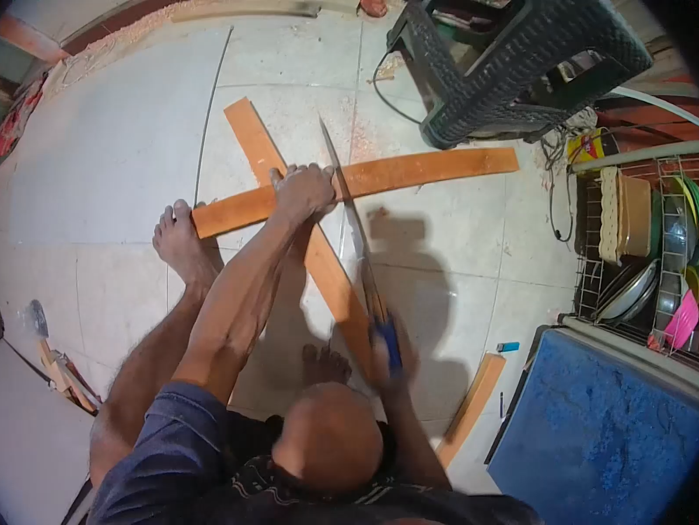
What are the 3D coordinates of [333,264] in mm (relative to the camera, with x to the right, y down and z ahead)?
(-31, 4, 525)

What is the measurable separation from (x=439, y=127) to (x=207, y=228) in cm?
50.4

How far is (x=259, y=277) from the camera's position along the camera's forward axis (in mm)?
307

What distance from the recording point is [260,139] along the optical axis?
0.494 meters

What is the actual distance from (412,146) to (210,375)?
0.580 m

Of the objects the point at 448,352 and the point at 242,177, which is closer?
the point at 242,177

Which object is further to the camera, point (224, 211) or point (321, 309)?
point (321, 309)

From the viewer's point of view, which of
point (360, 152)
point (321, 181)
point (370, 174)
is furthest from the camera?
point (360, 152)

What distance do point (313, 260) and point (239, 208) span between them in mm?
174

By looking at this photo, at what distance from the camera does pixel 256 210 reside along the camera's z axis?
1.541 feet

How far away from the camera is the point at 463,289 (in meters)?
0.593

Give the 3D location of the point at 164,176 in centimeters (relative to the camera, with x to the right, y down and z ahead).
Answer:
(-44.3, -21.3, 51.2)

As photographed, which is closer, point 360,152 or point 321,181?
point 321,181

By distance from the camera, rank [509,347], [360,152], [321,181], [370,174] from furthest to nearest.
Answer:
[509,347], [360,152], [370,174], [321,181]

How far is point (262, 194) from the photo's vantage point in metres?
0.482

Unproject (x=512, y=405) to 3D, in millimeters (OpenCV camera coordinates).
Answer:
(509, 427, 622)

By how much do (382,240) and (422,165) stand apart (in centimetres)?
17.9

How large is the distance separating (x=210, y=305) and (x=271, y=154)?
35.7 centimetres

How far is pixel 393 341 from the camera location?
38.4 cm

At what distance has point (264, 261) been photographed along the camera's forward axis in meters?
0.318

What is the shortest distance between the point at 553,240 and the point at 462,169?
1.213 feet

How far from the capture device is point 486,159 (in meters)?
0.534

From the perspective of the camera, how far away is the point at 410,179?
511 mm
